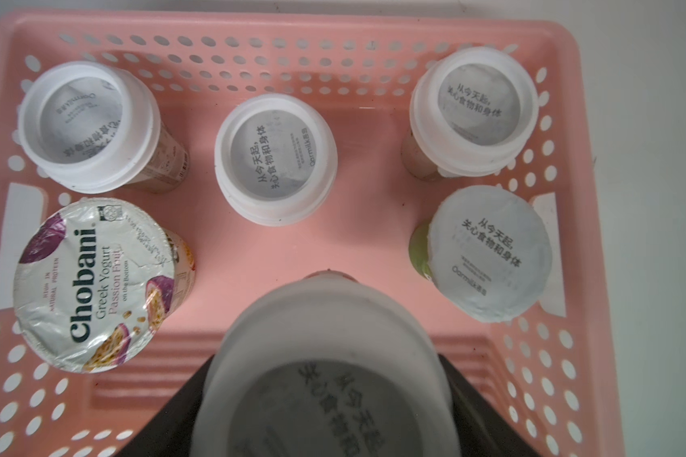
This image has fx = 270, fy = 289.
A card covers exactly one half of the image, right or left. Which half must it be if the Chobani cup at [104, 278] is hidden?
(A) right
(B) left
(B) left

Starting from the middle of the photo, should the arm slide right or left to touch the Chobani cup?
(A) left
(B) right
(A) left

